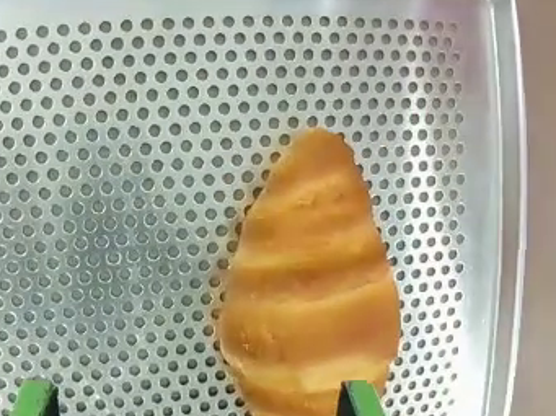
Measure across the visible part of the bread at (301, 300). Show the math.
True span ≈ 6.8 cm
Edge pixels: (227, 277), (399, 330)
Apparent span = √((399 - 227)² + (330 - 277)²) = 180 px
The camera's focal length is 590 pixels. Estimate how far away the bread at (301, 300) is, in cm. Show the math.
Depth = focal length × true span / apparent span = 590 × 6.8 / 180 = 22.3 cm
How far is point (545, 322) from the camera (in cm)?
27.8
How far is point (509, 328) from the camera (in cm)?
26.4
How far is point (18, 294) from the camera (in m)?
0.23
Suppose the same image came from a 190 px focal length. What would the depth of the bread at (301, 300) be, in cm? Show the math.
Depth = focal length × true span / apparent span = 190 × 6.8 / 180 = 7.2 cm
